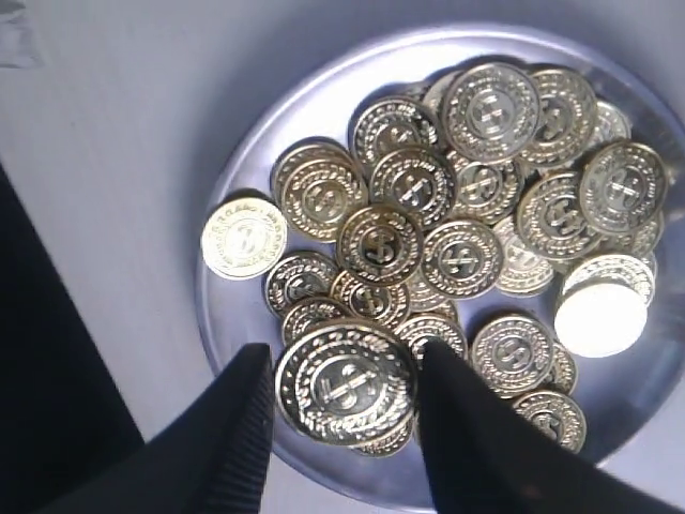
**Which of the single gold coin located at 345,390 or the stray coin located at 243,235 sits with a smaller gap to the image's lower border?**
the single gold coin

**Suppose a cable pulls the stray coin located at 243,235 and the single gold coin located at 345,390 toward the lens at the same speed. Does the stray coin located at 243,235 arrive first?**
no

